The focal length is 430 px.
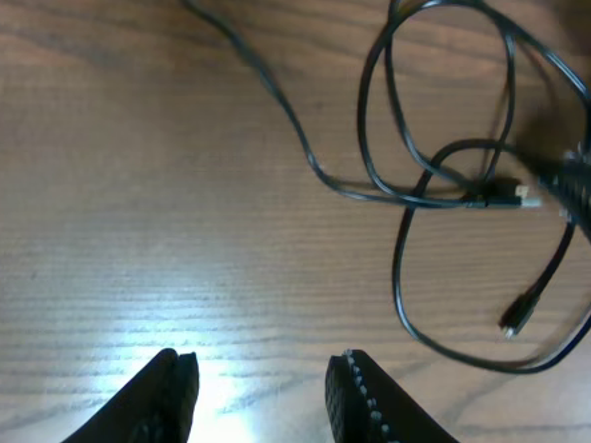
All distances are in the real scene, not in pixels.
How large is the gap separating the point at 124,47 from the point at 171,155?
6.1 centimetres

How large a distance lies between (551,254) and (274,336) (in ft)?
0.66

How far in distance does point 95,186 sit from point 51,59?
0.07 m

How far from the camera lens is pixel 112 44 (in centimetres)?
21.9

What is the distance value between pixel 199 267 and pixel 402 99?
15.8 cm

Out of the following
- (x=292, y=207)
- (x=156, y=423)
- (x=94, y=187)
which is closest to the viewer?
(x=156, y=423)

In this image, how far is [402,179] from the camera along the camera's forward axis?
273 millimetres

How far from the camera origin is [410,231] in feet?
0.91

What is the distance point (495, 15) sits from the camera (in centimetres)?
28.1

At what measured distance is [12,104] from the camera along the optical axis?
8.16 inches

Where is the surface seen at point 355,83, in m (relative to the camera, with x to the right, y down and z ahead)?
(0.035, -0.082, 0.259)

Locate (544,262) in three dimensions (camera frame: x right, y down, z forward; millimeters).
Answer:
(171, 28, 310)

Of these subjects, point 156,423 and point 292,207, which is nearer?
point 156,423

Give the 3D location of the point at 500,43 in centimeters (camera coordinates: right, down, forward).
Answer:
(13.0, -11.4, 28.5)

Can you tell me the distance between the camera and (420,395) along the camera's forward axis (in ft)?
0.96

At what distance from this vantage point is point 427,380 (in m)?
0.29

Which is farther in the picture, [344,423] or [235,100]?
[235,100]

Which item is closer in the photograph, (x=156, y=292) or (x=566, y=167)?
(x=156, y=292)

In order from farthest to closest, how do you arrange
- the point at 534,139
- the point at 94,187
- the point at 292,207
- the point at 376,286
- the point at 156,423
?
the point at 534,139 > the point at 376,286 > the point at 292,207 > the point at 94,187 > the point at 156,423

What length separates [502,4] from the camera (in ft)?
0.93

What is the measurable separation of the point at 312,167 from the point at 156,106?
94 mm

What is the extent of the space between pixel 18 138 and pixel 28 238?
0.169ft

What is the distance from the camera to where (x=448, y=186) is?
28.4 cm
